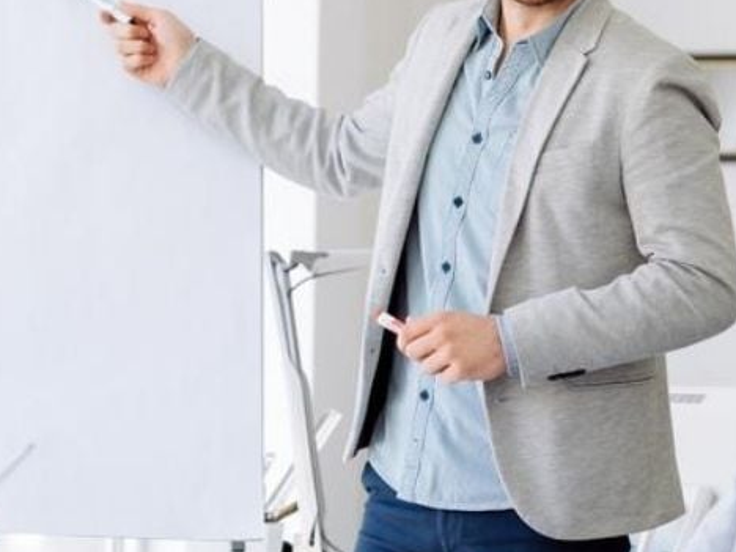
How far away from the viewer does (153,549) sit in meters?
4.57

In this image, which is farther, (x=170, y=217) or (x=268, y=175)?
(x=268, y=175)

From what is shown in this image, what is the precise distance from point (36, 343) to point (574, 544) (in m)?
0.73

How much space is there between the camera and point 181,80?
102 inches

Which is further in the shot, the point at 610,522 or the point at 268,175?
the point at 268,175

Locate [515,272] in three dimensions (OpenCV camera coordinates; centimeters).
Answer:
(18, 0, 242)

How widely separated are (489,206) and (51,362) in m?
0.59

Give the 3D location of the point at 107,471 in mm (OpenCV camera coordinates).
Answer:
(-326, 244, 2587)

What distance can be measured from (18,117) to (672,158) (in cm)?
84

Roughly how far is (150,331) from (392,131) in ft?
1.32

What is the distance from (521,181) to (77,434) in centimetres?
65

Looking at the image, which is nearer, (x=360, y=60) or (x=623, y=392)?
(x=623, y=392)

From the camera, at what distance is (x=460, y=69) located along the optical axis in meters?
2.54

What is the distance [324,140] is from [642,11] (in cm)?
276

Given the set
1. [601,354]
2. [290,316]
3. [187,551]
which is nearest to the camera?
[601,354]

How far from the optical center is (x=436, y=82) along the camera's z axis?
253cm

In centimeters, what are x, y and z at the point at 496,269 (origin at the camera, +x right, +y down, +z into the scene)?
(15, -1, 242)

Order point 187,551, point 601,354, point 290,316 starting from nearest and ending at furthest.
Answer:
point 601,354 < point 290,316 < point 187,551

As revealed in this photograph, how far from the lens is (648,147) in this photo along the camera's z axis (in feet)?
7.83

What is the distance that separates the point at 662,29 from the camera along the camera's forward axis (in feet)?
17.2

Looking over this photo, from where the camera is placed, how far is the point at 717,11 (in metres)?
5.23

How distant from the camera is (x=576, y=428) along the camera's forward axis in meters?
2.37

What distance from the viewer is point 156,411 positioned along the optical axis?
261 centimetres
